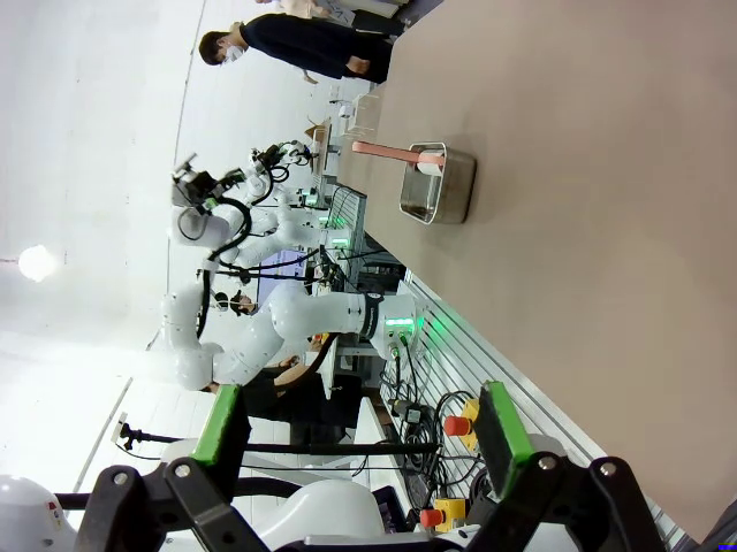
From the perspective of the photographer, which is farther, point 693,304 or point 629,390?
point 629,390

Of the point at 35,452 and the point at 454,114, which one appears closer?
the point at 454,114

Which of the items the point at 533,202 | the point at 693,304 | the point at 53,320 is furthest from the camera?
the point at 53,320

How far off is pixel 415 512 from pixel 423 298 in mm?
564

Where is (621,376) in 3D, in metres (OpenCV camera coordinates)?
(0.217, 0.080, 0.309)

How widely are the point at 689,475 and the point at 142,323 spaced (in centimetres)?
497.2

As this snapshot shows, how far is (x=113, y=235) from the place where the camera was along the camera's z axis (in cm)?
393.0

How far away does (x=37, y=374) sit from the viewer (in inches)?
130.61

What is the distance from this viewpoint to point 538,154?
17.88 inches

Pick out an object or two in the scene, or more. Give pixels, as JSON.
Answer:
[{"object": "pan", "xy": [438, 185]}]

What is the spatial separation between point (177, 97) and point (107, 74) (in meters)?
0.914

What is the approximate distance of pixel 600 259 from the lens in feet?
1.147

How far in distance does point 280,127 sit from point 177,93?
3.825 ft

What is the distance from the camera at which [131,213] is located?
391.7 cm

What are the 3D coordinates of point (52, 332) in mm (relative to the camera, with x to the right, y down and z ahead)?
(-3864, 599, 4014)

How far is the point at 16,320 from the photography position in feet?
12.701

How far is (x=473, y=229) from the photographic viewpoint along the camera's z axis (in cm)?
59.7

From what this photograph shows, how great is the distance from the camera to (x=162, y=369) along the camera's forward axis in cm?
407.7
